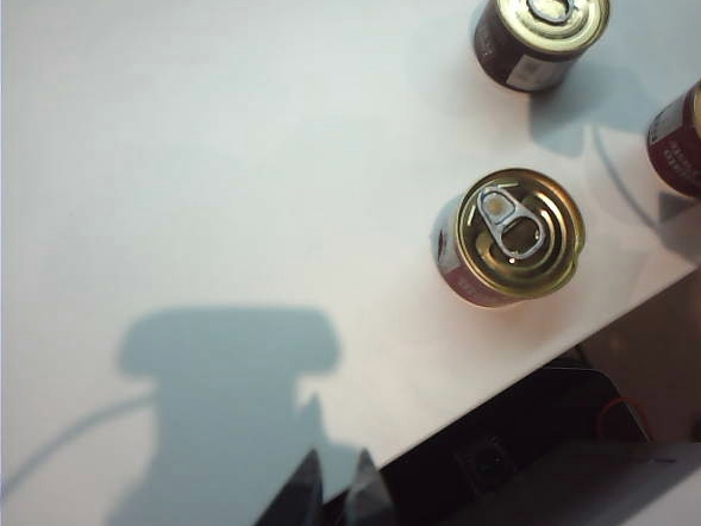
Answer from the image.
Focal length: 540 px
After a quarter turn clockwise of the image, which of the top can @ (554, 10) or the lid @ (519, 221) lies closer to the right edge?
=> The top can.
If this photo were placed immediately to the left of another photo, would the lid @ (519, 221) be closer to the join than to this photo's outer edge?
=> Yes.
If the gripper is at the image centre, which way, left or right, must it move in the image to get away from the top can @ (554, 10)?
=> Left.
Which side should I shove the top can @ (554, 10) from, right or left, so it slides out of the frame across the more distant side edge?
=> Right.
